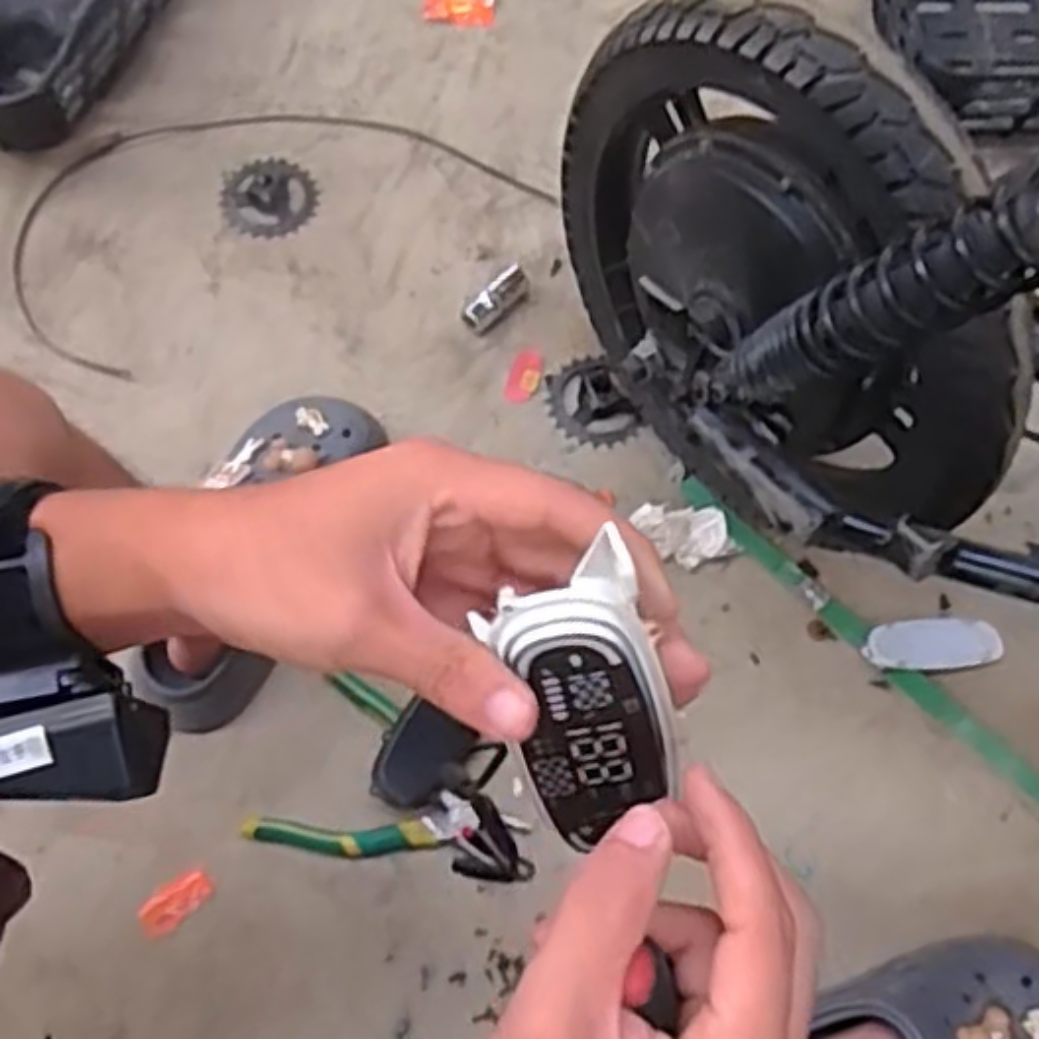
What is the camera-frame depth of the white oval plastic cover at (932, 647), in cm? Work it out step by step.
Opposite edges: (860, 651), (1002, 639)
Physical size across the view ≈ 11.0 cm
Apparent size = √((1002 − 860)² + (651 − 639)²) = 143 px
Focal length ≈ 1110 px
Distance from the camera = focal length × physical size / apparent size = 1110 × 11.0 / 143 = 85.4 cm
